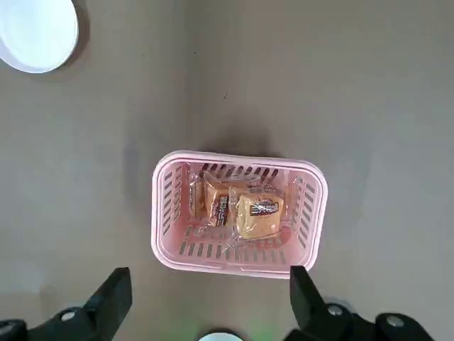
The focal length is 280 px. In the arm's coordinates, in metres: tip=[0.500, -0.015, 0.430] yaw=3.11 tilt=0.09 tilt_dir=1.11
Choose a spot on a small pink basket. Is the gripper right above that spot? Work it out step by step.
Small pink basket: pixel (166, 212)
Where the gripper would land: (232, 157)
Offset right in the image ≈ -0.112 m
Offset up in the image ≈ -0.078 m
Image right, in the arm's axes = (cos(yaw), sin(yaw)) = (cos(3.11), sin(3.11)) = (-1.000, 0.032)
Image up, in the arm's axes = (-sin(yaw), cos(yaw)) = (-0.032, -1.000)
Move = offset right × image right + offset up × image up = -0.112 × (-1.000, 0.032) + (-0.078) × (-0.032, -1.000) = (0.114, 0.074) m
New position = tip + move = (0.500, -0.015) + (0.114, 0.074) = (0.614, 0.059) m
Distance to move = √(0.114² + 0.074²) = 0.136 m
Lined up (within 0.02 m)? 0.136 ≥ 0.02, so no
